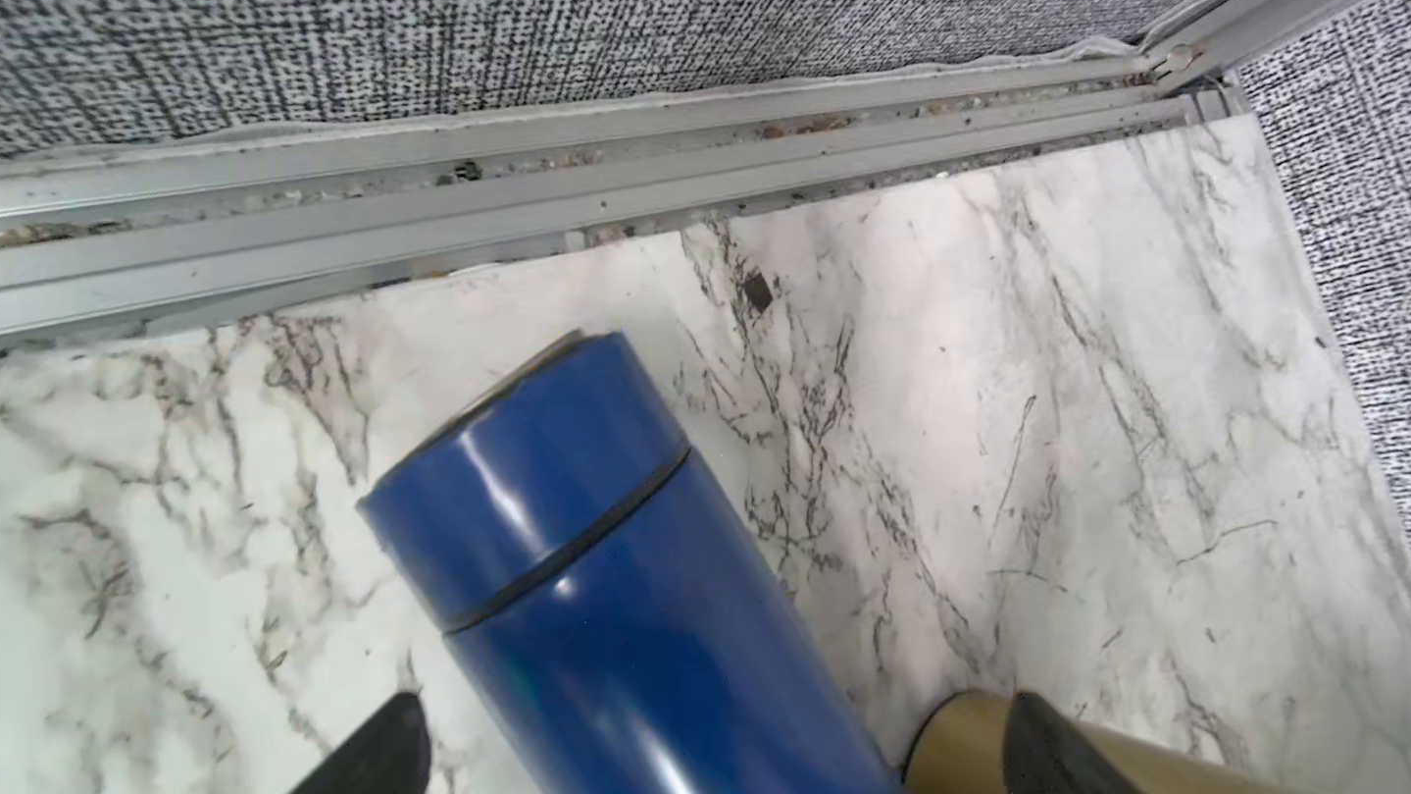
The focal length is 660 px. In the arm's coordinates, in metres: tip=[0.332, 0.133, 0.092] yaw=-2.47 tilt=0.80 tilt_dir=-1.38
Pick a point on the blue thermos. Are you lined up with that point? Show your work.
Blue thermos: at (659, 667)
Going straight down, the gripper lands at: (638, 678)
Gap right in the image ~ 0.003 m
Gap up in the image ~ 0.001 m
Image right, in the arm's axes = (cos(yaw), sin(yaw)) = (cos(-2.47), sin(-2.47)) = (-0.783, -0.622)
Image up, in the arm's axes = (-sin(yaw), cos(yaw)) = (0.622, -0.783)
Move = gap right * image right + gap up * image up = 0.003 * (-0.783, -0.622) + 0.001 * (0.622, -0.783) = (-0.002, -0.003) m
Goal = tip + move = (0.332, 0.133) + (-0.002, -0.003) = (0.330, 0.130) m
Distance to move = sqrt((-0.002)**2 + (-0.003)**2) = 0.004 m
Lined up (within 0.02 m)? 0.004 < 0.02, so yes
